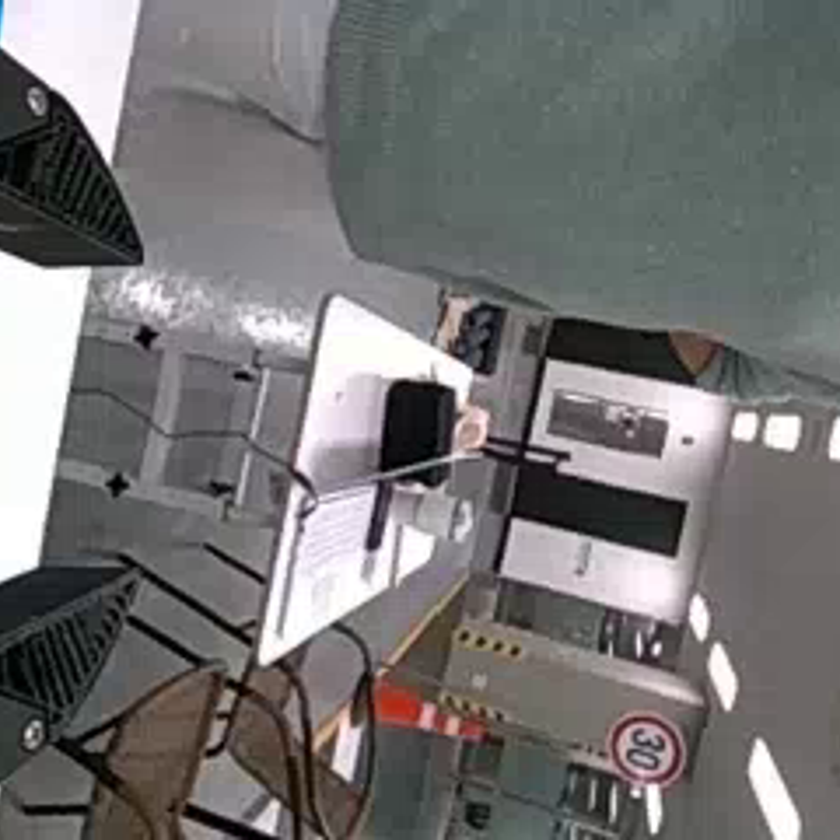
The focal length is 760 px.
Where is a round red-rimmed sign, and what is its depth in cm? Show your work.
Location: (645, 743)
Edge pixels: (610, 750), (684, 750)
Size in the image = 684 - 610 = 74 px
Actual size: about 43.0 cm
Distance from the camera = focal length * actual size / size in the image = 760 * 43.0 / 74 = 441.6 cm
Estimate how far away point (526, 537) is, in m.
9.589
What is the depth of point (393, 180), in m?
0.752
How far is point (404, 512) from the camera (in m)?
1.640
